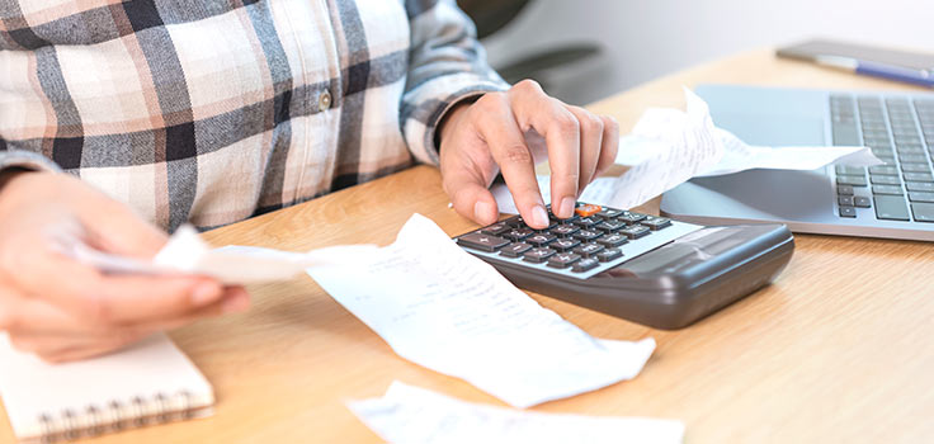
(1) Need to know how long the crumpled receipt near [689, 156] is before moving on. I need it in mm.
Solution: 215
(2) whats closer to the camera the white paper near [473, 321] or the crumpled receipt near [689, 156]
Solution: white paper
